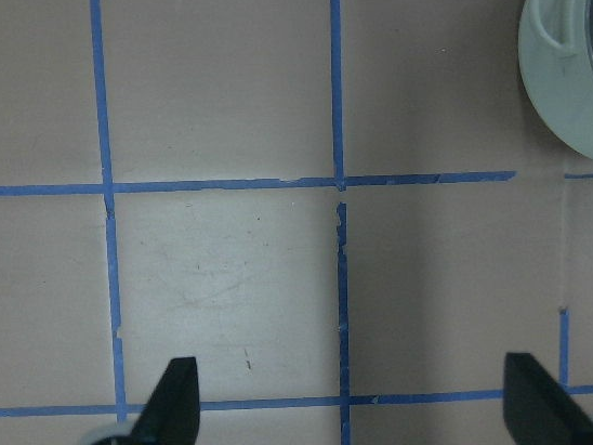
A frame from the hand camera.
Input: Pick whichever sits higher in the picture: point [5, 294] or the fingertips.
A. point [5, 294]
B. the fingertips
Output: A
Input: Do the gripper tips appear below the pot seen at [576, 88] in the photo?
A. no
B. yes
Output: B
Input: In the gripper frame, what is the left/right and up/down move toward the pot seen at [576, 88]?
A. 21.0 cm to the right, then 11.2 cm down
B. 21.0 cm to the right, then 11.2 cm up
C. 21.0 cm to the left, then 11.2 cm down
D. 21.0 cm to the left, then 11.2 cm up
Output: B
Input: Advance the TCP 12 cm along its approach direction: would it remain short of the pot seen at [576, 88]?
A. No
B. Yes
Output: B
